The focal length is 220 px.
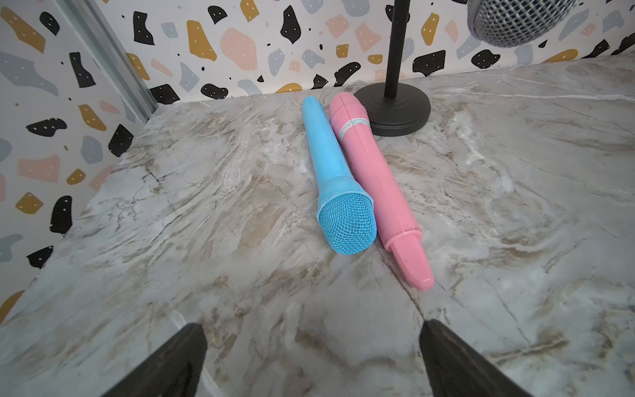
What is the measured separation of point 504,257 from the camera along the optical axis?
18.4 centimetres

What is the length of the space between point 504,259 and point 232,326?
223 mm

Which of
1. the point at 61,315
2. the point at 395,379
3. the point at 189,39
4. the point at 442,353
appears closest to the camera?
the point at 442,353

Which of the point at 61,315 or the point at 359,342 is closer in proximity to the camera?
the point at 359,342

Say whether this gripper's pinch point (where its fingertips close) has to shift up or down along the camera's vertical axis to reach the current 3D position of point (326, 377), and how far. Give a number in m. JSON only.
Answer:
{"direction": "down", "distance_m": 0.055}

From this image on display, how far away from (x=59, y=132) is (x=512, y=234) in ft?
1.802

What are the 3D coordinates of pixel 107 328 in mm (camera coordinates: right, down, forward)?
(-165, 91, 178)

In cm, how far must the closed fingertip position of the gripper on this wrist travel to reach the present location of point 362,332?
8.1

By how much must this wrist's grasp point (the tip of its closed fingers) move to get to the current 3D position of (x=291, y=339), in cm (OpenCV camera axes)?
(-1.6, 3.9, 6.6)

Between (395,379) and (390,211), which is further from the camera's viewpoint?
(390,211)

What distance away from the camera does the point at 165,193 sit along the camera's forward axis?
10.42 inches

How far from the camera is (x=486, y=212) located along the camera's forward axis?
0.211 meters

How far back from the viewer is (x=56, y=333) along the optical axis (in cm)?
17.9

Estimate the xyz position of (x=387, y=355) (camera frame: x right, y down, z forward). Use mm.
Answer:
(50, 94, 151)

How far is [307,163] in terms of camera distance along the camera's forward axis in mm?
274

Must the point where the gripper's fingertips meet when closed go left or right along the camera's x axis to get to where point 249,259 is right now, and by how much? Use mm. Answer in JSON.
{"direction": "left", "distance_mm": 58}

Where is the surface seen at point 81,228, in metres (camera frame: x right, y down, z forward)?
(-0.257, 0.022, 0.246)

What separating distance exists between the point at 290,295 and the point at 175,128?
1.063 ft

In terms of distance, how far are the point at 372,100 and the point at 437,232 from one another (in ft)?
0.653

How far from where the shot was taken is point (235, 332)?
16.8 centimetres

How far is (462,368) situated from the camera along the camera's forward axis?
0.069 metres

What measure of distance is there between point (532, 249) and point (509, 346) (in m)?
0.084

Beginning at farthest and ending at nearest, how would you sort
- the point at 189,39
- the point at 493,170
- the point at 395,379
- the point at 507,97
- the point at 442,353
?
the point at 189,39 → the point at 507,97 → the point at 493,170 → the point at 395,379 → the point at 442,353

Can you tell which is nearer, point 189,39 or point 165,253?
point 165,253

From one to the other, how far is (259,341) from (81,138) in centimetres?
40.0

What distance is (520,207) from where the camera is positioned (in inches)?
8.29

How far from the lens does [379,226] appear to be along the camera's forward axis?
7.27 inches
